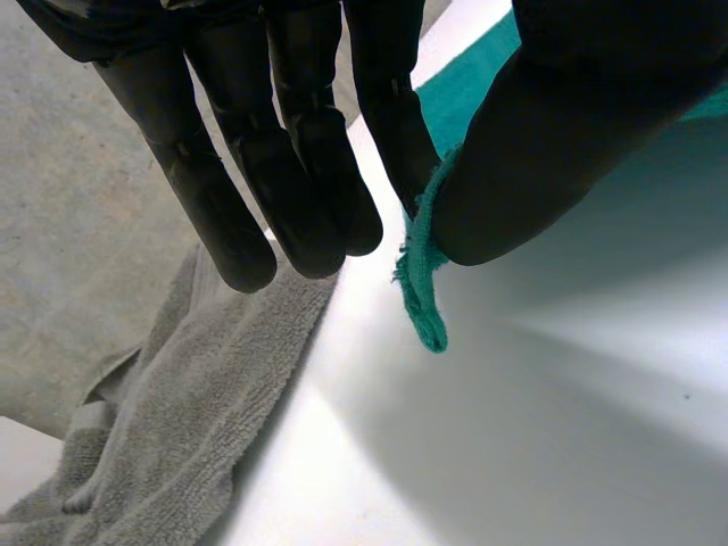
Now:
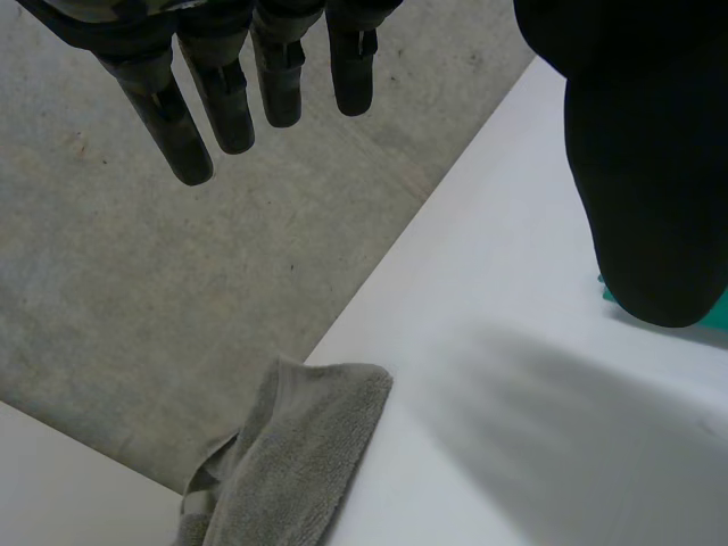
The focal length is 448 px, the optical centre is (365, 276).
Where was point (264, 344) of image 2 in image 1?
[175, 259]
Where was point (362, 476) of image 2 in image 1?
[318, 346]
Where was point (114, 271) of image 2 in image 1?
out of view
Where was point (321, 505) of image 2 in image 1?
[269, 376]
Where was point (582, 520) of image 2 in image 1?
[654, 278]
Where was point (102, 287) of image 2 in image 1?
out of view
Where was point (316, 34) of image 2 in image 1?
out of view
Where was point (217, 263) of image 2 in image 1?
[116, 155]
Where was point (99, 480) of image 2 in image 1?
out of view
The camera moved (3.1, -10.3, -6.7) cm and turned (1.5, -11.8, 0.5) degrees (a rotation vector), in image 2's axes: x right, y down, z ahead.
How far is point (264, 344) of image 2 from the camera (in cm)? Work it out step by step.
Same point in image 1: (175, 259)
Lens distortion: small
With the camera's turn undone = (175, 259) rotated by (-1.5, 11.8, -0.5) degrees = (276, 273)
Shift in y = 273 - 344 = -71 px
Pixels from centre = 273 - 276 = -3 px
Depth = (focal length * move down - pixels from centre * move ahead) / shift = (448 * (-10.3) - (-3) * (-6.7)) / (-71) = (-4614.4 - 20.1) / (-71) = -4634.5 / (-71) = 65.3 cm
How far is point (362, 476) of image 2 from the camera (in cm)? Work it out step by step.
Same point in image 1: (318, 346)
Lens distortion: small
With the camera's turn undone = (318, 346) rotated by (-1.5, 11.8, -0.5) degrees = (411, 358)
Shift in y = 358 - 476 = -118 px
Pixels from centre = 358 - 276 = 82 px
Depth = (focal length * move down - pixels from centre * move ahead) / shift = (448 * (-10.3) - 82 * (-6.7)) / (-118) = (-4614.4 - (-549.4)) / (-118) = -4065 / (-118) = 34.4 cm
